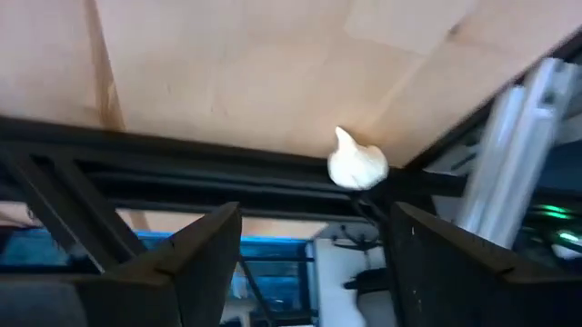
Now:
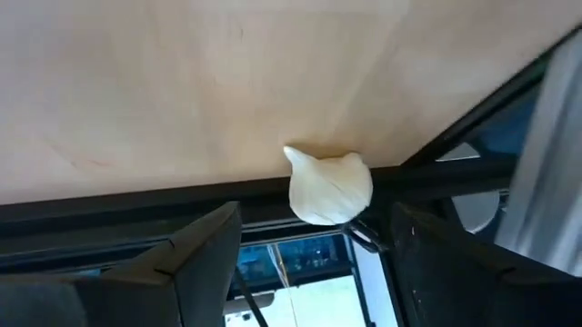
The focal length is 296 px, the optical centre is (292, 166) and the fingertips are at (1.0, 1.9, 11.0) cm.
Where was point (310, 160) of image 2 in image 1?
[352, 140]
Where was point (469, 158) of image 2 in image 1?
[443, 174]
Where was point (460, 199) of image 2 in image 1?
[437, 199]
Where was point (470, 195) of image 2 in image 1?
[443, 196]
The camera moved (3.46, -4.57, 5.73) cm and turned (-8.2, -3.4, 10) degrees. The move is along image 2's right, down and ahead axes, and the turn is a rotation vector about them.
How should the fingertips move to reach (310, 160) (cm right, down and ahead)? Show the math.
Match in image 1: (352, 140)
Lens distortion: small
With the camera's turn undone = (352, 140) rotated by (8.2, 3.4, -10) degrees = (363, 84)
Parallax in y = 84 - 160 = -76 px
Pixels from centre = 84 - 166 = -82 px
Depth = (focal length * move down - pixels from centre * move ahead) / parallax = (296 * (-4.57) - (-82) * 5.73) / (-76) = (-1352.72 - (-469.86)) / (-76) = -882.86 / (-76) = 11.6 cm
Right of the camera = (x - centre x) * depth / focal length = (310 - 292) * 11.6 / 296 = 0.7 cm
Down from the camera = (y - centre y) * depth / focal length = (160 - 166) * 11.6 / 296 = -0.2 cm
From the fingertips = (right, down, depth) - fingertips = (0.7, -0.2, 11.6) - (1.0, 1.9, 11.0) = (-0.3, -2.1, 0.6) cm
Between the fingers? maybe
